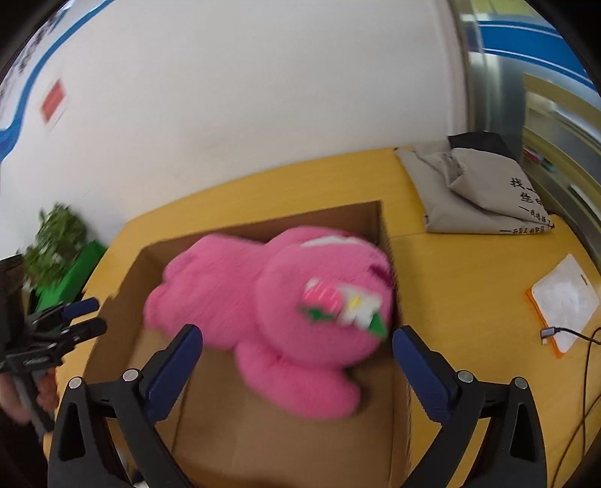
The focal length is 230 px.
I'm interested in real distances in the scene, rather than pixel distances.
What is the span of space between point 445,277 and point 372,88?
53.3cm

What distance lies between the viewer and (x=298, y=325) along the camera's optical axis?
197 millimetres

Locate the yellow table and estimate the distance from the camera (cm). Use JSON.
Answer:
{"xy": [462, 285], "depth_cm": 25.7}

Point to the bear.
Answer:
(271, 297)

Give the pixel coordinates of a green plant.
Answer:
[56,240]

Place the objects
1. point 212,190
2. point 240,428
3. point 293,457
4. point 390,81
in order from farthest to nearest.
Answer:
point 212,190, point 390,81, point 240,428, point 293,457

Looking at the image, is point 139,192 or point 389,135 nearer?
point 389,135

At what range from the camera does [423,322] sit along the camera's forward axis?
0.807ft

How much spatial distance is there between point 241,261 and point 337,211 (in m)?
0.139

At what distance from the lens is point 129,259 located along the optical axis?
572 millimetres

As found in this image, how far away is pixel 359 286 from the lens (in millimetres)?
187

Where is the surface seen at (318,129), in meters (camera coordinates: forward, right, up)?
(0.585, 0.059, 0.371)

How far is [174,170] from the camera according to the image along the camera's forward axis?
67.5 centimetres

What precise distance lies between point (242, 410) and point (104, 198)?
1.042 meters

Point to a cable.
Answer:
(548, 333)

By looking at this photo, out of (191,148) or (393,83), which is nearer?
(393,83)

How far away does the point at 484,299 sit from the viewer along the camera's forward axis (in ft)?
0.757

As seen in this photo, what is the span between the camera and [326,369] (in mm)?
207

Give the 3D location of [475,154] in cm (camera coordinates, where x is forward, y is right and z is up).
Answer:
(35.6, 39.1, 23.0)

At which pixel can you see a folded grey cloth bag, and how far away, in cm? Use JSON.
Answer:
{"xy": [477, 188], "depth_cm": 30.0}

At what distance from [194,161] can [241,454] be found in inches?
30.23

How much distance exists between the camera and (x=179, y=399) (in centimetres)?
24.1
